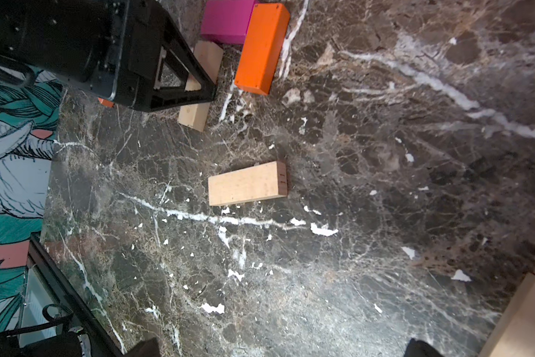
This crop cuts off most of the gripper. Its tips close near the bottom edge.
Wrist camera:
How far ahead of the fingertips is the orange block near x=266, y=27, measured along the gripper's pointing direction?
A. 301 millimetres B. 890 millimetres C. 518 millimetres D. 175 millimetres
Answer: D
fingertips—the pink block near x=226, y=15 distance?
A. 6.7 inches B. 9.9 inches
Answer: B
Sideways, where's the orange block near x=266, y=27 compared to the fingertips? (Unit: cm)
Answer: left: 1.2 centimetres
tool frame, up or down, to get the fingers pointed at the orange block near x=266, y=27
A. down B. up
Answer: B
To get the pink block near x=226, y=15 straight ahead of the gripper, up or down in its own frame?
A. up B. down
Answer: A
